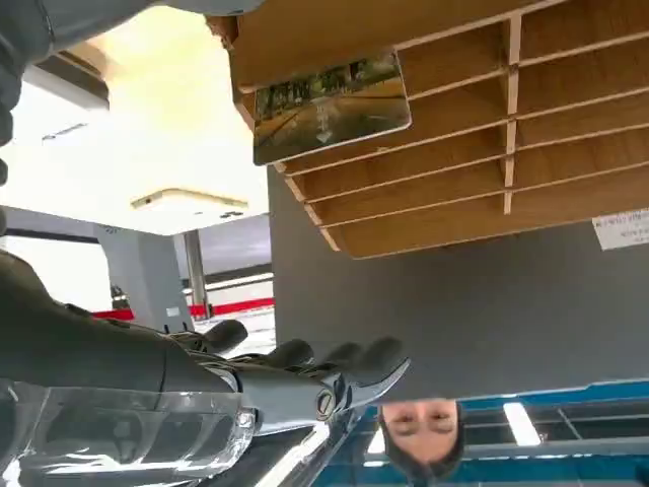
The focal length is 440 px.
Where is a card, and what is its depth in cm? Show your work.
Location: (331, 105)
Opposite edges: (255, 127), (404, 87)
Size in pixels = sqrt((404 - 255)**2 + (127 - 87)**2) = 154 px
Real size ~ 5.0 cm
Distance = focal length * real size / size in pixels = 440 * 5.0 / 154 = 14.3 cm
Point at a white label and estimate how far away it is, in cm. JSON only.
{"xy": [647, 224], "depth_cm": 30.5}
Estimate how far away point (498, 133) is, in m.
0.192
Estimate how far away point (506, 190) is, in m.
0.206
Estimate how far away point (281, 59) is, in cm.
14.9
